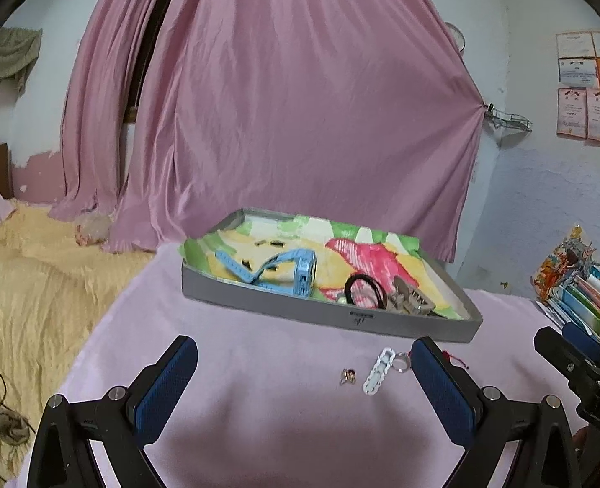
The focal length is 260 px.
which one is more distant point (101,165) or point (252,414) point (101,165)
In three-dimensional space, how far apart are point (101,165) and point (310,436)? 1.515 metres
camera-to-point (305,240) minus camera-to-point (310,436)? 0.300 metres
Give me the direct distance from point (252,414) to point (305,240). 0.318 metres
